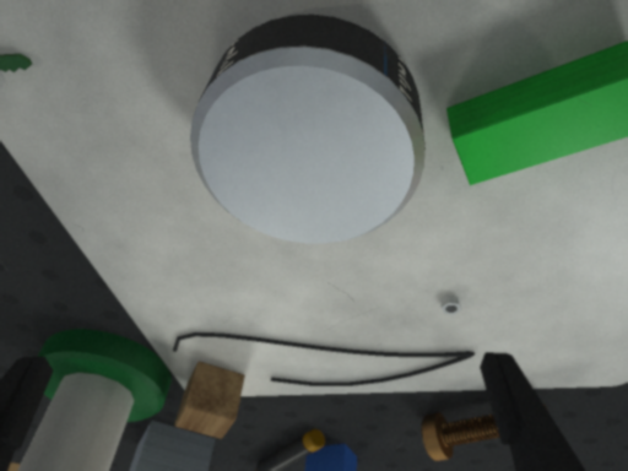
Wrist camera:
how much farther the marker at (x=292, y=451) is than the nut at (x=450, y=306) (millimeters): 125
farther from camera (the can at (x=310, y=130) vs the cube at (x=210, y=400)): cube
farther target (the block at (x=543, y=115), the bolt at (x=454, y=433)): bolt
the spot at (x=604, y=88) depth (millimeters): 169
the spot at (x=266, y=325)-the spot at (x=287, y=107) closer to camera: spot at (x=287, y=107)
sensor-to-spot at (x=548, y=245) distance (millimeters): 248
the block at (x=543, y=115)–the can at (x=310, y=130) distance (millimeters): 80
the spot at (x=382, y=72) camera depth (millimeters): 163
